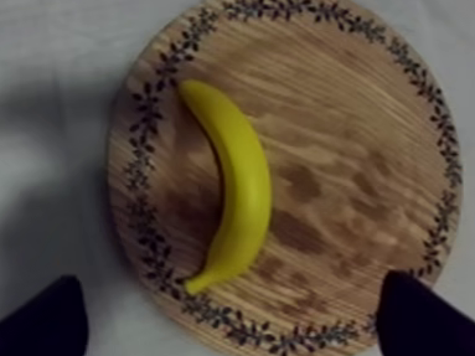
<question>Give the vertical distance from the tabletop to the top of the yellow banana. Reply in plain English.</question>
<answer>It reaches 1.3 inches.</answer>
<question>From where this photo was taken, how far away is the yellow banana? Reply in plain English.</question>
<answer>I'd say 12.5 inches.</answer>
